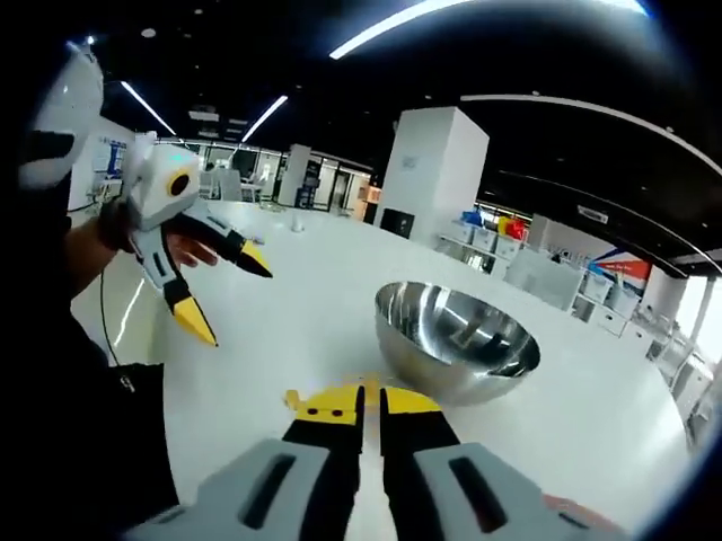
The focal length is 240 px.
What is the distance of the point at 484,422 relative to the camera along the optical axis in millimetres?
210

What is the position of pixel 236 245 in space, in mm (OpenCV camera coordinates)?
(-150, -29, 233)

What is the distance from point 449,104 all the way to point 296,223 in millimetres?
2986

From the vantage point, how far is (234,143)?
591.1cm

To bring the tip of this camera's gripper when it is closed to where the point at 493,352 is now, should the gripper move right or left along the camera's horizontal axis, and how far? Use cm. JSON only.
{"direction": "right", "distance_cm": 13.4}

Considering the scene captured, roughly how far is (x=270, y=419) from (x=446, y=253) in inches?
121.73

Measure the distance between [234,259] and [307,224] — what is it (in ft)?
3.110

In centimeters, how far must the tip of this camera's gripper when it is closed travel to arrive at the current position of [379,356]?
18.4

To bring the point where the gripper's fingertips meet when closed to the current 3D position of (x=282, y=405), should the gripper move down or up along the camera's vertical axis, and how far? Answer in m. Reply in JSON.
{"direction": "down", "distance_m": 0.070}

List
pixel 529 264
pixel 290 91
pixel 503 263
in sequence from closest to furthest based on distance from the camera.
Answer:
pixel 529 264, pixel 503 263, pixel 290 91

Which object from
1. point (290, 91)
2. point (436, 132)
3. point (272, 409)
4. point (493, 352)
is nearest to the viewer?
point (272, 409)

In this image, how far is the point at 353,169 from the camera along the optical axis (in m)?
5.994

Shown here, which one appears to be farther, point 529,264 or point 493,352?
point 529,264

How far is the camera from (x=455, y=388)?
6.69 inches

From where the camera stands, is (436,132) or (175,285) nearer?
(175,285)

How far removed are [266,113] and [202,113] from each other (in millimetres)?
2132

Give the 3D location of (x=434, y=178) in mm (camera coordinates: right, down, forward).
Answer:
(796, -1173, 2784)

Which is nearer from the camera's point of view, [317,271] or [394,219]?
[317,271]

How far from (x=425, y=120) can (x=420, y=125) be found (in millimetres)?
125

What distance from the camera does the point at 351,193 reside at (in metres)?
6.080

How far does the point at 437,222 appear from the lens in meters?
2.975

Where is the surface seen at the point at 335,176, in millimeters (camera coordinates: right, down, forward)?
(-990, -2588, 6084)

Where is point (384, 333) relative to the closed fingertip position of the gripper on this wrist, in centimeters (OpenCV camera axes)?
(0.0, 0.2, 9.0)

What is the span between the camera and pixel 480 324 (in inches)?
11.39

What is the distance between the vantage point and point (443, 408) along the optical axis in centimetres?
22.9

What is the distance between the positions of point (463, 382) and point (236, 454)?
19.0 centimetres

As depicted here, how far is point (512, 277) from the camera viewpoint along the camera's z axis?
122.9 centimetres
